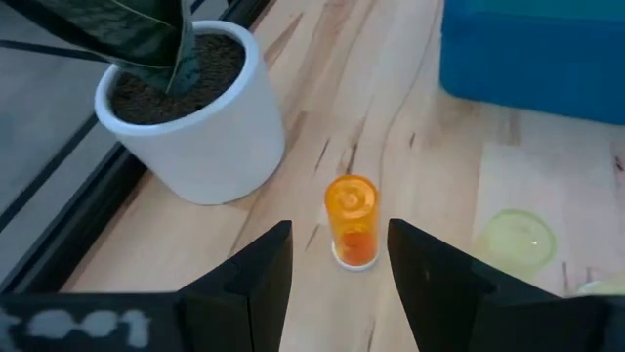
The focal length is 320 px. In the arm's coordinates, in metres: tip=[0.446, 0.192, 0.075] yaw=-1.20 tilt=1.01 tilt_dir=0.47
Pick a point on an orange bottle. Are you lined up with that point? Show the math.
Orange bottle: pixel (353, 220)
Where the gripper would land if lowered vertically: (355, 298)
Gap right in the image ≈ 0.003 m
Gap up in the image ≈ 0.016 m
Image right, in the arm's axes = (cos(yaw), sin(yaw)) = (cos(-1.20), sin(-1.20)) = (0.362, -0.932)
Image up, in the arm's axes = (-sin(yaw), cos(yaw)) = (0.932, 0.362)
Move = gap right * image right + gap up * image up = 0.003 * (0.362, -0.932) + 0.016 * (0.932, 0.362) = (0.016, 0.003) m
New position = tip + move = (0.446, 0.192) + (0.016, 0.003) = (0.462, 0.195) m
Distance to move = sqrt(0.016^2 + 0.003^2) = 0.016 m
Lined up (within 0.02 m)? 0.016 < 0.02, so yes
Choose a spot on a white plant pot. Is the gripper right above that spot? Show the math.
White plant pot: pixel (190, 123)
Where the gripper would land if lowered vertically: (355, 298)
Gap right in the image ≈ -0.070 m
Gap up in the image ≈ 0.062 m
Image right, in the arm's axes = (cos(yaw), sin(yaw)) = (cos(-1.20), sin(-1.20)) = (0.362, -0.932)
Image up, in the arm's axes = (-sin(yaw), cos(yaw)) = (0.932, 0.362)
Move = gap right * image right + gap up * image up = -0.070 * (0.362, -0.932) + 0.062 * (0.932, 0.362) = (0.032, 0.088) m
New position = tip + move = (0.446, 0.192) + (0.032, 0.088) = (0.478, 0.280) m
Distance to move = sqrt(0.032^2 + 0.088^2) = 0.094 m
Lined up (within 0.02 m)? 0.094 >= 0.02, so no
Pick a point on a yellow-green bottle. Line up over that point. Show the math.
Yellow-green bottle: pixel (516, 241)
Where the gripper would land if lowered vertically: (355, 298)
Gap right in the image ≈ 0.090 m
Gap up in the image ≈ 0.026 m
Image right, in the arm's axes = (cos(yaw), sin(yaw)) = (cos(-1.20), sin(-1.20)) = (0.362, -0.932)
Image up, in the arm's axes = (-sin(yaw), cos(yaw)) = (0.932, 0.362)
Move = gap right * image right + gap up * image up = 0.090 * (0.362, -0.932) + 0.026 * (0.932, 0.362) = (0.057, -0.074) m
New position = tip + move = (0.446, 0.192) + (0.057, -0.074) = (0.503, 0.118) m
Distance to move = sqrt(0.057^2 + (-0.074)^2) = 0.093 m
Already lined up (within 0.02 m)? 0.093 >= 0.02, so no
